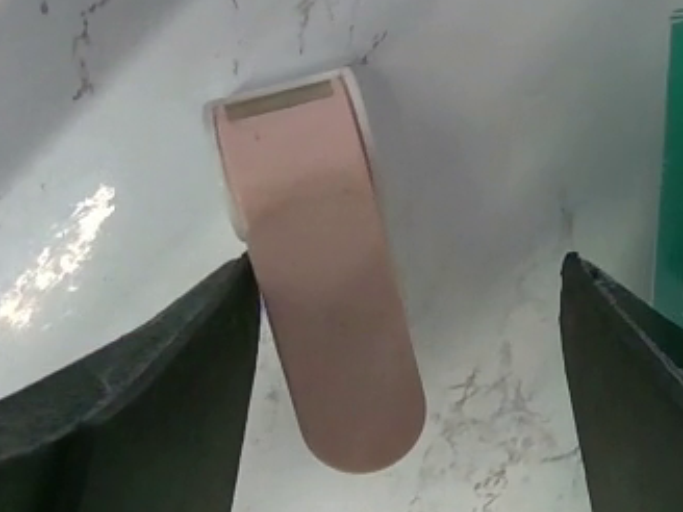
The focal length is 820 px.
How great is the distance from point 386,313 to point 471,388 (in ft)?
0.202

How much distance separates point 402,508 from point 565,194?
0.086 meters

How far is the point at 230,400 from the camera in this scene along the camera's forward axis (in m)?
0.128

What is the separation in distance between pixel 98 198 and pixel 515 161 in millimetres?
84

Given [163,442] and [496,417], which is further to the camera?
[496,417]

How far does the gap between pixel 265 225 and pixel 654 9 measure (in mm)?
92

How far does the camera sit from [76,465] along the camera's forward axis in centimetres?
7.4

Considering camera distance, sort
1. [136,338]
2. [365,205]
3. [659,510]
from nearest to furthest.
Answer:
1. [659,510]
2. [136,338]
3. [365,205]

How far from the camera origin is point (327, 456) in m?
0.144

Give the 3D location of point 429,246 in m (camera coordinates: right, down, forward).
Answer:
(0.019, -0.002, 0.174)

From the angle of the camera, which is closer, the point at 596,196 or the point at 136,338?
the point at 136,338

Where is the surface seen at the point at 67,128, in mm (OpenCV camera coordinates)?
(-50, -24, 154)

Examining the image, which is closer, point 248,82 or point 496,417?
point 248,82

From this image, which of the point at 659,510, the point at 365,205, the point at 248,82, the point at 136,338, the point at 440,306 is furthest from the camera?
the point at 440,306

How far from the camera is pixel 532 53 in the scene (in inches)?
6.24

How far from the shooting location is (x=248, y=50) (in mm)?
152

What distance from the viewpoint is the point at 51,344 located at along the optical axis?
172 millimetres

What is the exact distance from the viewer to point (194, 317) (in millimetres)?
117

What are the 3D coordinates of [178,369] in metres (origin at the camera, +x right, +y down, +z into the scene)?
(-0.019, 0.013, 0.102)

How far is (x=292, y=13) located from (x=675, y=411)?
0.101m

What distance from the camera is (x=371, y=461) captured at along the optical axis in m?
0.144

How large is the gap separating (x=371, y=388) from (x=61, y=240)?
0.068 metres

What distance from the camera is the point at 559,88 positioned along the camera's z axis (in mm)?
162
